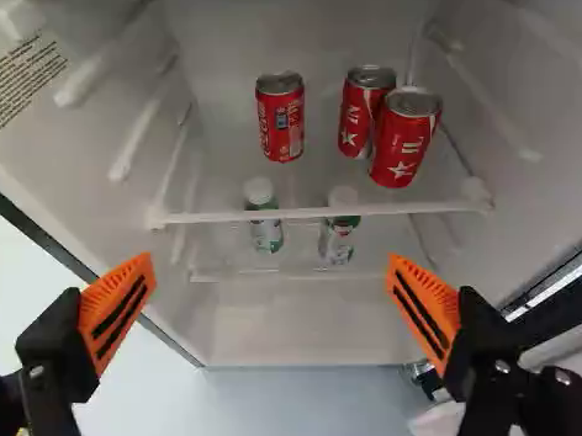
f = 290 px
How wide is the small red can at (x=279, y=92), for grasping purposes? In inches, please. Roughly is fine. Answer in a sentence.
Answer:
A grasp on the small red can at (x=279, y=92) requires a jaw opening of about 2 inches.
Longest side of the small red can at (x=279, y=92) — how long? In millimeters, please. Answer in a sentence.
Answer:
Lengthwise, the small red can at (x=279, y=92) comes in at around 106 millimeters.
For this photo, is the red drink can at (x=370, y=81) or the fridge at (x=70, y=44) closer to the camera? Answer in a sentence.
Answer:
Of the red drink can at (x=370, y=81) and the fridge at (x=70, y=44), the camera is closer to the fridge.
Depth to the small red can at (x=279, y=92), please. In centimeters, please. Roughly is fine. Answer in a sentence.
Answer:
Relative to the camera, the small red can at (x=279, y=92) sits at a depth of 32 centimeters.
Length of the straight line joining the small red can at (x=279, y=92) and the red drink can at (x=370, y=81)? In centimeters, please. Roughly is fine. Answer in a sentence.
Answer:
The 3D distance between the small red can at (x=279, y=92) and the red drink can at (x=370, y=81) comes to 10 centimeters.
